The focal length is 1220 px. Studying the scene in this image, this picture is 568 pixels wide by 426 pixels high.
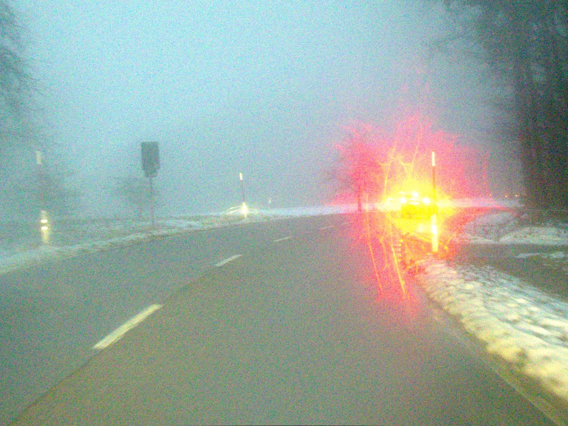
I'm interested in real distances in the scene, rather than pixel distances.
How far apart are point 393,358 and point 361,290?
7010mm

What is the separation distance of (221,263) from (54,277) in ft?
15.1

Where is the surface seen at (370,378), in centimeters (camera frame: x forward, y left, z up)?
(1002, -71, -135)

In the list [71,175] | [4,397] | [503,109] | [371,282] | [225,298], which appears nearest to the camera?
[4,397]

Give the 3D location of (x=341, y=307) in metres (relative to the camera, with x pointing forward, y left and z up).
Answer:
(15.71, -0.74, -1.22)

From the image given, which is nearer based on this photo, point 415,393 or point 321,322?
point 415,393

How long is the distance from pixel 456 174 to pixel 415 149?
1.02 metres

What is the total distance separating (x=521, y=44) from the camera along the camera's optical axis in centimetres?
3948

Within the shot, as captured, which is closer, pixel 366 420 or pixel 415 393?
pixel 366 420

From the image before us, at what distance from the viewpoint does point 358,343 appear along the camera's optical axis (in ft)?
39.8

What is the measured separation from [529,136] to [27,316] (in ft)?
91.5

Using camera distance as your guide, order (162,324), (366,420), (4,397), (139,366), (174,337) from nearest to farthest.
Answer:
(366,420) < (4,397) < (139,366) < (174,337) < (162,324)

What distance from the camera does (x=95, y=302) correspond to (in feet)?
53.6

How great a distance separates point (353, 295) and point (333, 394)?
347 inches

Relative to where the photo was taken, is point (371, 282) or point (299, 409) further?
point (371, 282)

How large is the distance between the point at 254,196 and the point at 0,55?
60.1 ft

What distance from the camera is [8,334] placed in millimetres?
12608

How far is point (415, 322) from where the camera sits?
46.4 feet

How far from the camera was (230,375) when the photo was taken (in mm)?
9945

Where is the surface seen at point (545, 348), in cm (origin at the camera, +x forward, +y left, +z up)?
(1079, -232, -120)

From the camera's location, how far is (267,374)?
1005 centimetres

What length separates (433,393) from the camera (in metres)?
9.39

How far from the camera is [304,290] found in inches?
741
